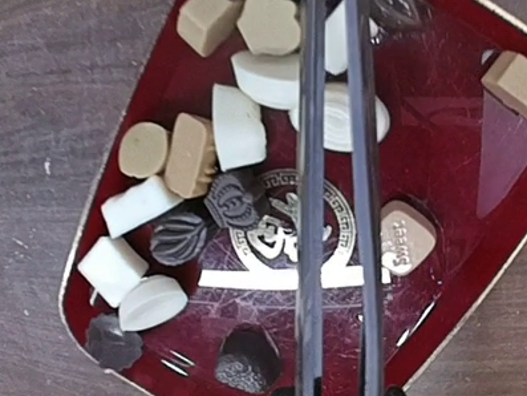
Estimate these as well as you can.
Question: A card covers exactly one half of the image, left or right. Which half must it be if the part of the red tray seen at (485, 172) is hidden?
1) left
2) right
Answer: 2)

Question: Is it true that the part of the red tray seen at (485, 172) is anywhere but the left half of the image?
1) yes
2) no
Answer: 1)

